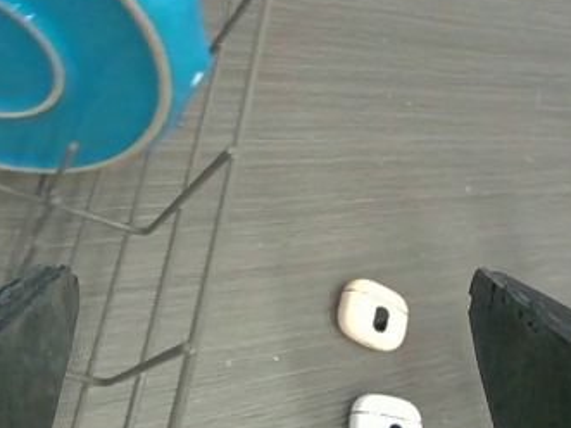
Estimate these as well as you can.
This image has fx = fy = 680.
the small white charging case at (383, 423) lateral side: right
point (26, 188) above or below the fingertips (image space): above
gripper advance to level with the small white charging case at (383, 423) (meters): 0.089
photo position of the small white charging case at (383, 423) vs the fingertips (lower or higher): lower
